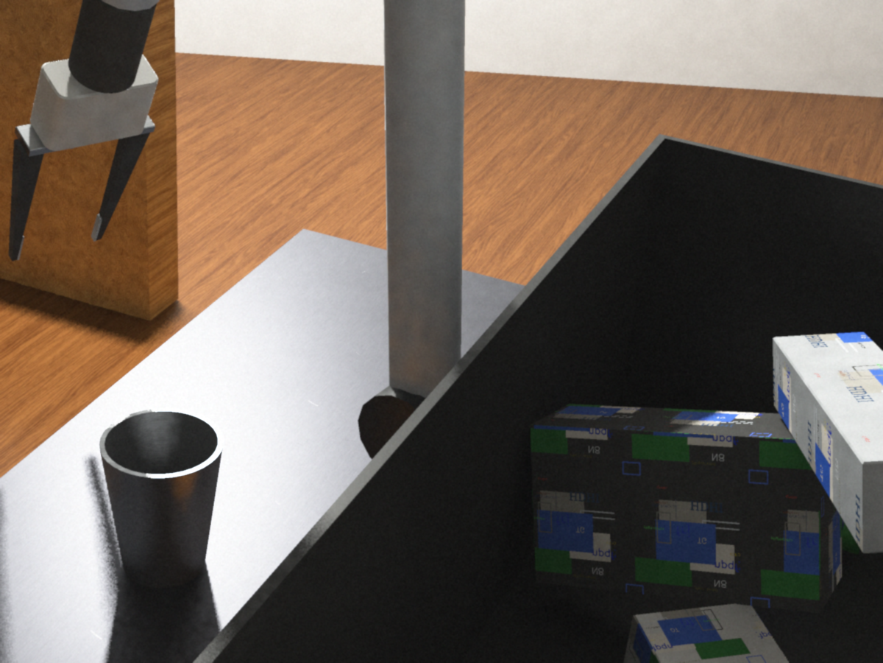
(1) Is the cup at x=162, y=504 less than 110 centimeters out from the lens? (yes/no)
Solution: yes
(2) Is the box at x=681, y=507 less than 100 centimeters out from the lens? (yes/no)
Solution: yes
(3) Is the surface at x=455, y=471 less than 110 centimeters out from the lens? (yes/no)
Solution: yes
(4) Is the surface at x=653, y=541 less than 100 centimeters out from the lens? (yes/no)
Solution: yes
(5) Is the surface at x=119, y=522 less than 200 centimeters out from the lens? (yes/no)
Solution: yes
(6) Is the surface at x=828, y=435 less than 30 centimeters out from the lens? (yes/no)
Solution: no
